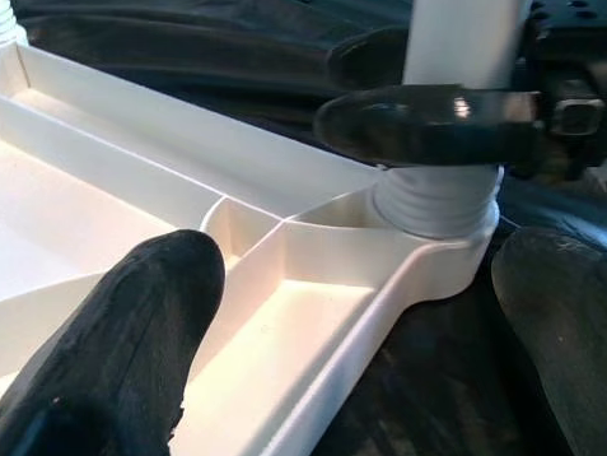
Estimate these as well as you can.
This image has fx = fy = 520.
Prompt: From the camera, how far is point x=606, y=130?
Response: 15.6 cm

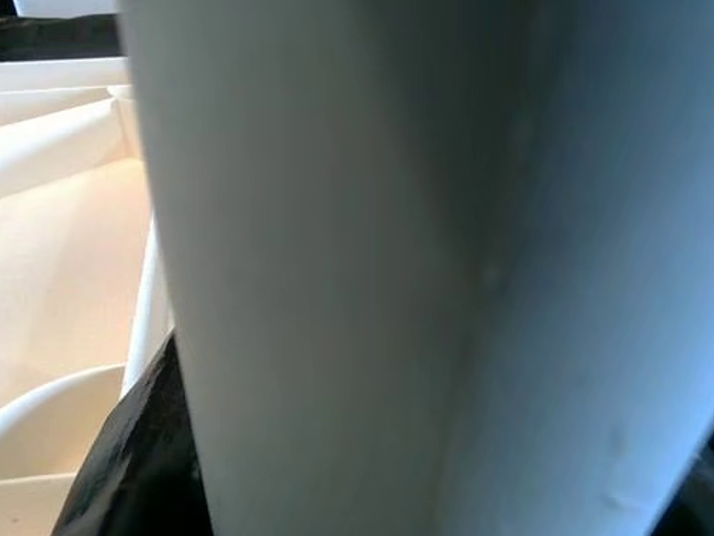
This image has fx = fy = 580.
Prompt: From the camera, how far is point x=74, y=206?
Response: 21.9 cm

